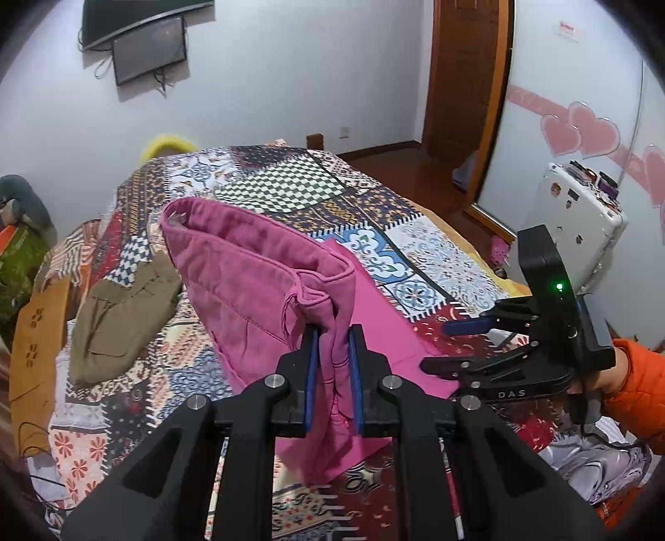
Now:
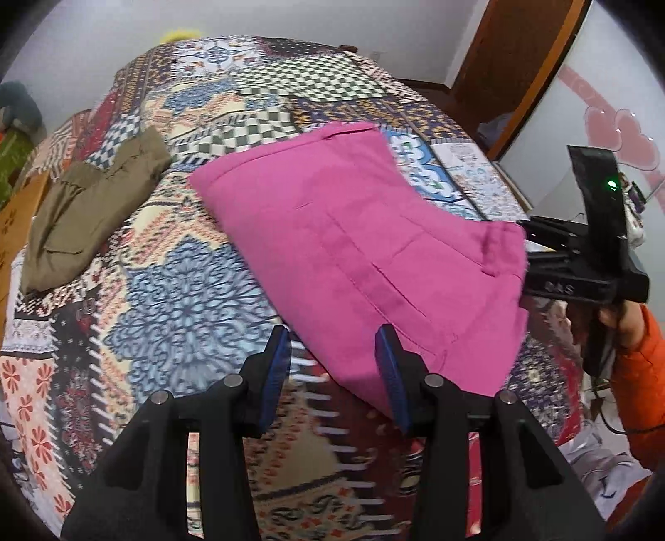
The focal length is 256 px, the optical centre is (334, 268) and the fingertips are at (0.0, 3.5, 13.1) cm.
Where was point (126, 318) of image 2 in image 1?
[172, 401]
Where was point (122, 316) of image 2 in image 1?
[169, 400]
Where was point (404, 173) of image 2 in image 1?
[362, 266]
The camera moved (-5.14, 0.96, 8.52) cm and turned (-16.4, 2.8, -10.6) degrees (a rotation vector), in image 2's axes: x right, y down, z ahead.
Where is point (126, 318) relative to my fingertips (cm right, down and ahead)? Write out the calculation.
In image 1: (172, 401)
Lens distortion: too large to triangulate
Depth by eye ≈ 12.7 cm
Right of the camera ≈ -14.0 cm
Down from the camera ≈ 3.4 cm
Offset = (right, down, depth) - fingertips = (-14.0, 3.4, 12.7) - (0.0, 3.5, 13.1) = (-14.0, -0.1, -0.4) cm
Would the fingertips close on that exact spot? no
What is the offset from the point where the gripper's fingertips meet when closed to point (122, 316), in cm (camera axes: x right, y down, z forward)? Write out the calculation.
In image 1: (169, 400)
Lens distortion: too large to triangulate
Depth by eye ≈ 12.7 cm
Right of the camera ≈ -14.4 cm
Down from the camera ≈ 3.3 cm
Offset = (right, down, depth) - fingertips = (-14.4, 3.3, 12.7) - (0.0, 3.5, 13.1) = (-14.4, -0.2, -0.4) cm
Would the fingertips close on that exact spot? no
